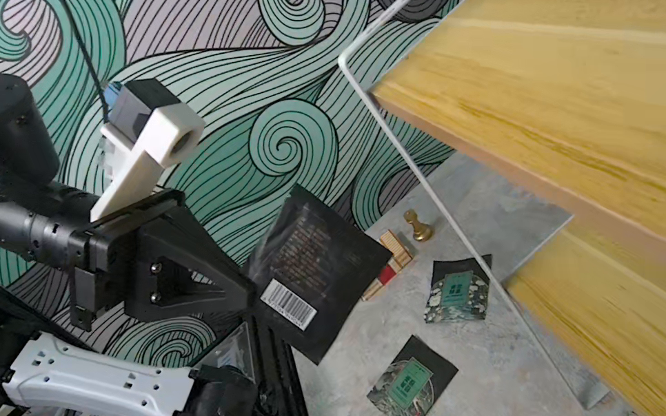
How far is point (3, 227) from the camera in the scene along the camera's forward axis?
31.1 centimetres

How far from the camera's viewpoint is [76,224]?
297mm

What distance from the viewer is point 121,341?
810mm

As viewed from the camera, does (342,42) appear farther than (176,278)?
Yes

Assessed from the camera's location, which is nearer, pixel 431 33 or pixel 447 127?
pixel 447 127

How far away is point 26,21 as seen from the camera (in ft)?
1.994

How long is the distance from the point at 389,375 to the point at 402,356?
2.6cm

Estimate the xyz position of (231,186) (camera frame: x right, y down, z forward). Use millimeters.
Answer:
(-166, -34, 760)

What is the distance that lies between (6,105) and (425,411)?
453 millimetres

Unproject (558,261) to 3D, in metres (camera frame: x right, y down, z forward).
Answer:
(0.151, 0.033, 0.316)

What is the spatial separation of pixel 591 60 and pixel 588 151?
0.131 feet

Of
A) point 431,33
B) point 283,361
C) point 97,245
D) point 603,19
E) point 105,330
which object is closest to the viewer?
point 603,19

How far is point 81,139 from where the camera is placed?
68.0 centimetres

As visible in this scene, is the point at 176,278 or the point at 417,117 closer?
the point at 417,117

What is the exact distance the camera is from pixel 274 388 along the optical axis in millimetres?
657

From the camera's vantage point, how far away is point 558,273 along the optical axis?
310 millimetres

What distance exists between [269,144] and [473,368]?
17.26 inches

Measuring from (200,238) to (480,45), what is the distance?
20.7 cm

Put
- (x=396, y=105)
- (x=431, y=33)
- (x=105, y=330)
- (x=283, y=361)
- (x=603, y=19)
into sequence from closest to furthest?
1. (x=603, y=19)
2. (x=396, y=105)
3. (x=431, y=33)
4. (x=283, y=361)
5. (x=105, y=330)

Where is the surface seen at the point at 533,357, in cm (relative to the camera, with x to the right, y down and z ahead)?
(19.6, 13.7, 45.9)

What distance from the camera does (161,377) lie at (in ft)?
1.682

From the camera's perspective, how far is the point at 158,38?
65.4 cm

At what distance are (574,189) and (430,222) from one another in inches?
22.27
